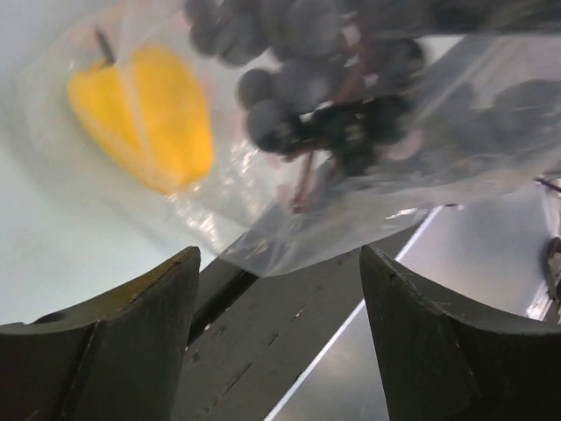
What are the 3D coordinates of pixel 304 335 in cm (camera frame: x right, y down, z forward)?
(2.3, 12.9, 34.6)

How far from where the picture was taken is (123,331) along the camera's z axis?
7.9 centimetres

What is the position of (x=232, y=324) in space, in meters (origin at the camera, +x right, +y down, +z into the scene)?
(-0.043, 0.103, 0.301)

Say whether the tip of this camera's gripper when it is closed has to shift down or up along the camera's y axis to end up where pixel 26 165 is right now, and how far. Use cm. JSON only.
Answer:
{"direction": "up", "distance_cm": 4.4}

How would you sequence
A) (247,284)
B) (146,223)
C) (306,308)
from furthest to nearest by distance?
1. (306,308)
2. (247,284)
3. (146,223)

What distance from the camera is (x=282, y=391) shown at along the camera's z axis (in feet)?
1.101

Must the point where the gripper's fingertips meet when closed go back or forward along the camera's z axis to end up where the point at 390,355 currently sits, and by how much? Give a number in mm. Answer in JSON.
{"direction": "back", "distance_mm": 39}

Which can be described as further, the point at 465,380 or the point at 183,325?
the point at 183,325

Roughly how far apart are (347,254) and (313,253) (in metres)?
0.050

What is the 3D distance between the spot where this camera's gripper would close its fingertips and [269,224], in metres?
0.163

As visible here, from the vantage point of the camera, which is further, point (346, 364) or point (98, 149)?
point (346, 364)

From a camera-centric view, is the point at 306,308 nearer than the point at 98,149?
No

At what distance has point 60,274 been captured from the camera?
228 mm

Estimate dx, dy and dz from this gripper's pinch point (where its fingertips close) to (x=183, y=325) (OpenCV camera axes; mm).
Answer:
(-34, 25, -25)

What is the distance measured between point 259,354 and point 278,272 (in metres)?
0.079

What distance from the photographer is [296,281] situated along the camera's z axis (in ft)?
1.106

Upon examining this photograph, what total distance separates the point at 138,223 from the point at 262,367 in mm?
178

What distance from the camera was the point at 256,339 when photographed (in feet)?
1.035

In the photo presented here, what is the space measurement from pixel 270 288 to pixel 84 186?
6.97 inches

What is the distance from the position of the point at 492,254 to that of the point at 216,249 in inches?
19.37

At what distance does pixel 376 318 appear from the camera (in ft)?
0.418

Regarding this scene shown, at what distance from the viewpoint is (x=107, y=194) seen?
242 millimetres

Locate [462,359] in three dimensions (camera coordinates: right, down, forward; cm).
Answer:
(3.6, 3.0, 6.6)

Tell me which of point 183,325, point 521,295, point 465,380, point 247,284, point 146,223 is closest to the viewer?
point 465,380

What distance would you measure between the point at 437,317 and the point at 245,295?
24.6 cm

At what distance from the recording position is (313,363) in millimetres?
356

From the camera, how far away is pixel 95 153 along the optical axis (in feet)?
0.773
